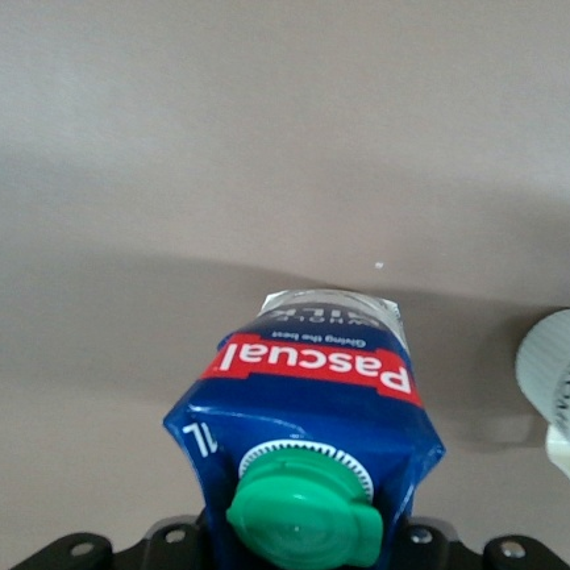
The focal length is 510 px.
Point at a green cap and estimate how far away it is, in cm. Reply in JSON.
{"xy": [300, 512], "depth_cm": 10.9}
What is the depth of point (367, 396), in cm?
12.0
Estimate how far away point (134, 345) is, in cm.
33.3
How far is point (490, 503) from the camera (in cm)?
37.7
